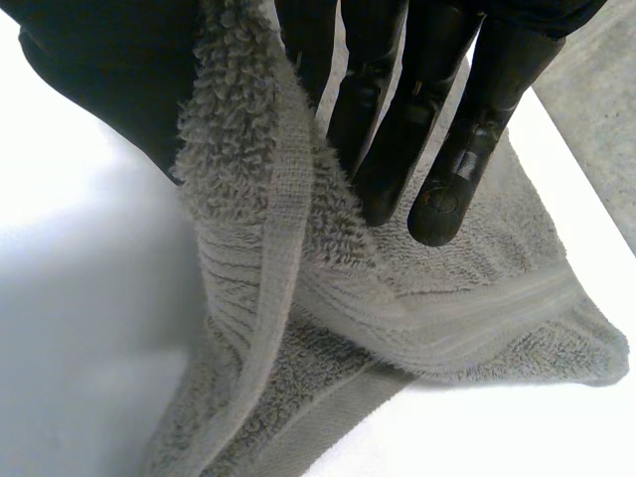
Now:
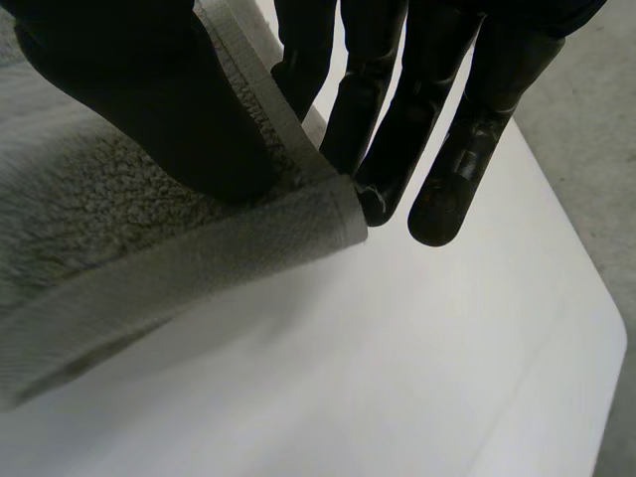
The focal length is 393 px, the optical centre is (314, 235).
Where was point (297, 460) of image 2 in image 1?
out of view
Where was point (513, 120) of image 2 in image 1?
[630, 251]
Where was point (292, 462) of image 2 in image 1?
out of view
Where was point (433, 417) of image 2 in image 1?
out of view
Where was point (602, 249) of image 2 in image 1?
out of view
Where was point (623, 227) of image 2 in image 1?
out of view
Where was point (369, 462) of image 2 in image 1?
out of view
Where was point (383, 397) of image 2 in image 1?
out of view
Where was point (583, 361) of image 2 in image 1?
out of view
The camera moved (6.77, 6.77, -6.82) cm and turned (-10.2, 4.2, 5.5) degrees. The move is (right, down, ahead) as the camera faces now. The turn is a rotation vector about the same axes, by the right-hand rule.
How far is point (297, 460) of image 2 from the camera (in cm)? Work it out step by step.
Match in image 1: out of view, so can't triangulate
Depth by eye ≈ 20.7 cm
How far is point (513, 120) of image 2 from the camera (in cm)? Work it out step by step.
Match in image 1: (630, 251)
Lens distortion: small
Corrected for the turn = (630, 251) rotated by (10.2, -4.2, -5.5) degrees = (586, 154)
Disparity in x = 586 - 513 = 73 px
Pixels from centre = 586 - 314 = 272 px
Depth = (focal length * move right - pixels from centre * move ahead) / disparity = (393 * 6.77 - 272 * (-6.82)) / 73 = (2660.61 - (-1855.04)) / 73 = 4515.65 / 73 = 61.9 cm
